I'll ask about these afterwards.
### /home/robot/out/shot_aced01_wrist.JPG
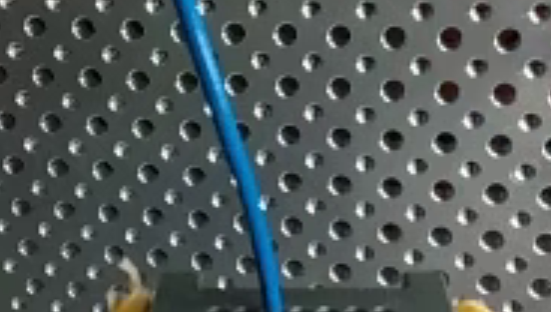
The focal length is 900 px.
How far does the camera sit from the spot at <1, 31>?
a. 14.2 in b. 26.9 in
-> a. 14.2 in
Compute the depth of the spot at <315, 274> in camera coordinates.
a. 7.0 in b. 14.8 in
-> b. 14.8 in
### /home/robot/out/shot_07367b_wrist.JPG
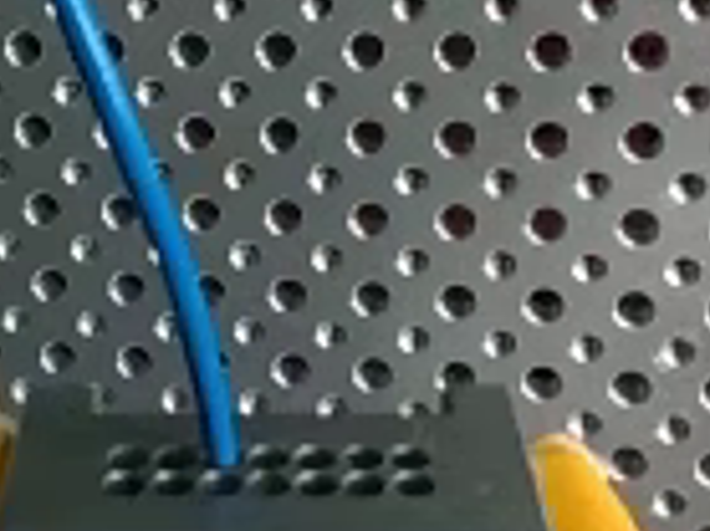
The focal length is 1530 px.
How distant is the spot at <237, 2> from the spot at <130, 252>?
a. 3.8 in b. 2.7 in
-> b. 2.7 in
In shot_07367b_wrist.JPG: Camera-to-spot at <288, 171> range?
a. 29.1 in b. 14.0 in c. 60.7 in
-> b. 14.0 in
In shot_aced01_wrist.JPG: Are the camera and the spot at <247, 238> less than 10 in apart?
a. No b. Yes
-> a. No
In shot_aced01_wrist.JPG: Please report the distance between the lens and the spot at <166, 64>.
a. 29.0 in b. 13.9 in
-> b. 13.9 in
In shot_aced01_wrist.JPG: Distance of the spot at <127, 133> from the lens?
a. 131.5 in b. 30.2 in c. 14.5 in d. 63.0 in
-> c. 14.5 in
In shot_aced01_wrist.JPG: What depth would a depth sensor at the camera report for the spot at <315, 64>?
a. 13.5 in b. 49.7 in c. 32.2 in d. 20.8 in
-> a. 13.5 in
